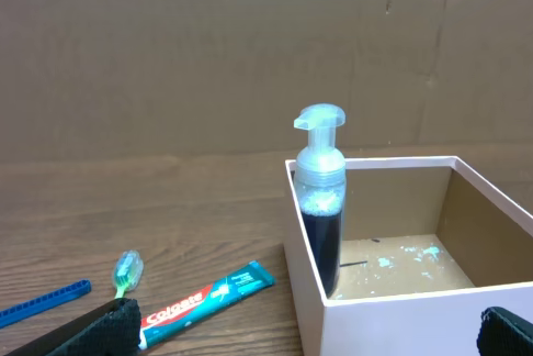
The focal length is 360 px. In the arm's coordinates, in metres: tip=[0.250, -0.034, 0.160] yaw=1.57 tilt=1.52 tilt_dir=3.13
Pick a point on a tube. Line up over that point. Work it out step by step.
Tube: at (206, 306)
Where the gripper would land: below the picture
Error right in the picture ≈ -0.075 m
Error up in the picture ≈ 0.147 m
Picture right, in the arm's axes = (cos(yaw), sin(yaw)) = (cos(1.57), sin(1.57)) = (0.001, 1.000)
Picture up, in the arm's axes = (-sin(yaw), cos(yaw)) = (-1.000, 0.001)
Move = error right × picture right + error up × picture up = -0.075 × (0.001, 1.000) + 0.147 × (-1.000, 0.001) = (-0.147, -0.075) m
New position = tip + move = (0.250, -0.034) + (-0.147, -0.075) = (0.103, -0.109) m
Distance to move = √((-0.147)² + (-0.075)²) = 0.165 m
Lined up already (within 0.02 m)? 0.165 ≥ 0.02, so no
